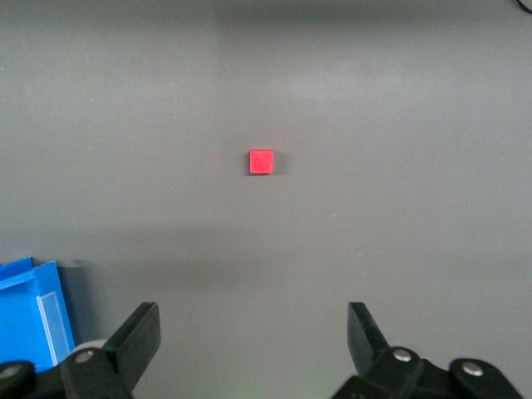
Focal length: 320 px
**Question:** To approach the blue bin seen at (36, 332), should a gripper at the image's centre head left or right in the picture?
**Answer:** left

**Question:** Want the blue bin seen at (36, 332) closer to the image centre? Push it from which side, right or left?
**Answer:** left

